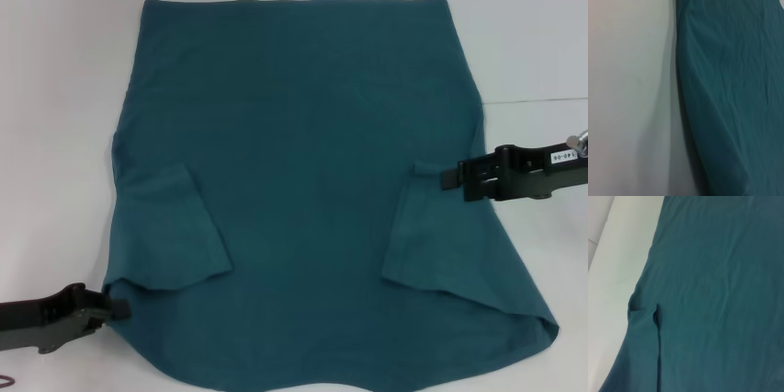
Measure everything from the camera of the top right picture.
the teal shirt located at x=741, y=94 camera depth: 34 cm
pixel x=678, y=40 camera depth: 25 cm
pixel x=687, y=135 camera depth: 22 cm
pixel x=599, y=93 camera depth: 16 cm
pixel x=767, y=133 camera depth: 39 cm
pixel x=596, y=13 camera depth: 17 cm
